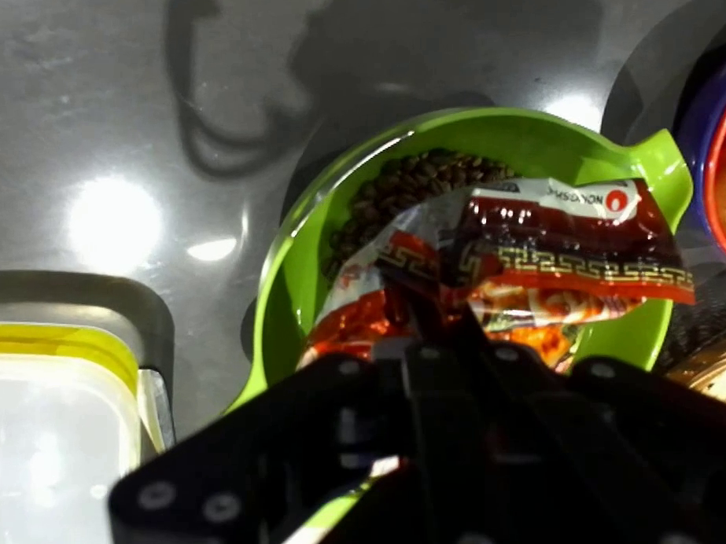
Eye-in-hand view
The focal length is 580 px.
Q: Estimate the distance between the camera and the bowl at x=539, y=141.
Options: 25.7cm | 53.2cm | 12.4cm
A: 25.7cm
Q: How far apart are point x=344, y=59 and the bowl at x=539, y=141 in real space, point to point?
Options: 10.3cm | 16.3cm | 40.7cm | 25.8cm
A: 10.3cm
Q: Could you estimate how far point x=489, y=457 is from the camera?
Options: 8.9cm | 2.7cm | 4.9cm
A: 8.9cm
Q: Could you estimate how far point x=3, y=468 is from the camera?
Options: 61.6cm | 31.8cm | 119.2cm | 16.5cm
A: 31.8cm
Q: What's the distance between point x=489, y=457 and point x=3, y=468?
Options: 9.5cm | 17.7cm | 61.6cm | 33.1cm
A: 33.1cm
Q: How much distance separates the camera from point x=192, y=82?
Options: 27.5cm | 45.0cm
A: 27.5cm
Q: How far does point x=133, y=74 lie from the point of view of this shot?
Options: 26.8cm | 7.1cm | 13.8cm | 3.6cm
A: 26.8cm
